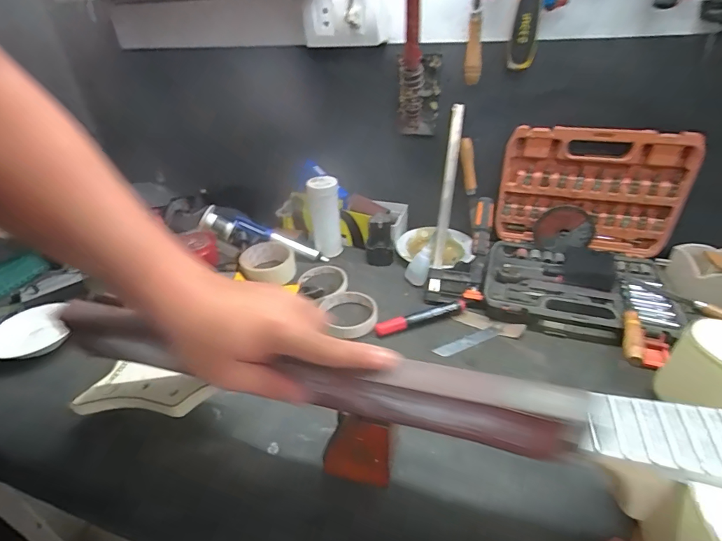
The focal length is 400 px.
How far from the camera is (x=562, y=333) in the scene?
54.8 cm

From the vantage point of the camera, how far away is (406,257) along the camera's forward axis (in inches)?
27.03

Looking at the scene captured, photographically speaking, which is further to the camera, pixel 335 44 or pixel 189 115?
pixel 189 115

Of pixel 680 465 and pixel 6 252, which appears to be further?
pixel 6 252

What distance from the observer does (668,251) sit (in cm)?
62.6

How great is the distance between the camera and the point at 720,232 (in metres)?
0.596

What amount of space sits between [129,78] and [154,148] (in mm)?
141

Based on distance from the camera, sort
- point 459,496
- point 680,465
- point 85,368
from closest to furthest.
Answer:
point 680,465, point 459,496, point 85,368

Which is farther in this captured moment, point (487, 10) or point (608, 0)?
point (487, 10)

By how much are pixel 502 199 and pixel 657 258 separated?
25.7 cm

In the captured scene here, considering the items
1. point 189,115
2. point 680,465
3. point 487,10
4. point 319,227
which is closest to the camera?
point 680,465

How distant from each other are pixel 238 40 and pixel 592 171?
656mm

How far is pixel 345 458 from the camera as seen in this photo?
379mm

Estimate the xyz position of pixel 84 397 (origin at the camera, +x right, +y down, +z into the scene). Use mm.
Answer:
(-302, 138, 437)

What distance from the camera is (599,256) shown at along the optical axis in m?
0.596

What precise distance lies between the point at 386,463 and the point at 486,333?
264mm

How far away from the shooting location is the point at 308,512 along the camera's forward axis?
1.191 ft

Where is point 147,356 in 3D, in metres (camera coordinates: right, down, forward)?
(-0.205, 0.083, 0.387)

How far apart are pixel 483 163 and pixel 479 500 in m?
0.536

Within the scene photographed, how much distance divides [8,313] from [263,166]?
51.3 centimetres

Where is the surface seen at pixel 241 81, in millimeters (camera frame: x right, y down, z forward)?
(-235, -372, 789)

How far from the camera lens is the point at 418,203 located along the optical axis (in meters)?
0.773

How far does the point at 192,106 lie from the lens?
84.3cm
